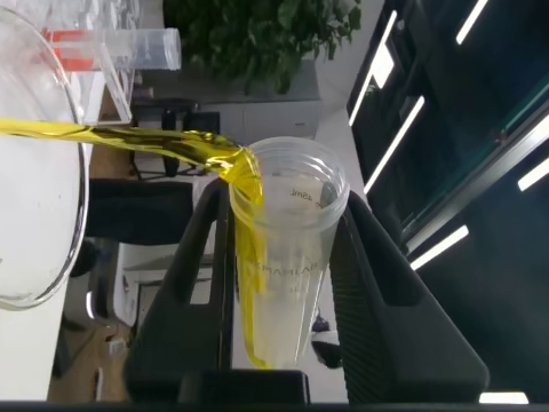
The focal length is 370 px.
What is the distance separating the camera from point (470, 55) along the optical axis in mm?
3531

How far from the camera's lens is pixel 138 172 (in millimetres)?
3225

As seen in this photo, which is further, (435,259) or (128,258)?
(435,259)

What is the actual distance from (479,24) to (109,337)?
3.95m

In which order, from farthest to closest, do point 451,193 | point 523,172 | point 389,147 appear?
point 389,147 > point 451,193 > point 523,172

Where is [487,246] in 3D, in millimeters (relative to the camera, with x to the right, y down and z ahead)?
(2030, 389, 3653)

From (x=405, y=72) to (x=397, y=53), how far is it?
0.793 ft

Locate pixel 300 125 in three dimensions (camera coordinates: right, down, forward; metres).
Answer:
(0.241, -0.773, 3.601)

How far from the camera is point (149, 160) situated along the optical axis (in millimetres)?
3158

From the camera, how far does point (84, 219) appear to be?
0.37 meters

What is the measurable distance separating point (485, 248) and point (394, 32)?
8.230 feet

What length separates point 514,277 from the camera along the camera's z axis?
3405mm

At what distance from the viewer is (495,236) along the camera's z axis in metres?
3.56

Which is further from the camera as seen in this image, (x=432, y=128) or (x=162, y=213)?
(x=432, y=128)

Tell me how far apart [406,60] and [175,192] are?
12.790 feet

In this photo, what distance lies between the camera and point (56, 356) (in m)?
1.58

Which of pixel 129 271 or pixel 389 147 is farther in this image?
pixel 389 147

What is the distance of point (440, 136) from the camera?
399.7 centimetres

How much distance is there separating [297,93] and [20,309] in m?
3.35

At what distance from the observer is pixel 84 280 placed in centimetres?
174.5

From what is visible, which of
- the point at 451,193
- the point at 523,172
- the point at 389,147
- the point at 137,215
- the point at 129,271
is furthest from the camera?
the point at 389,147

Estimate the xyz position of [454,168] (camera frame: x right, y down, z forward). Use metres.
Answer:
(1.796, -0.371, 3.826)

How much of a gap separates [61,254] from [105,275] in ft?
5.33
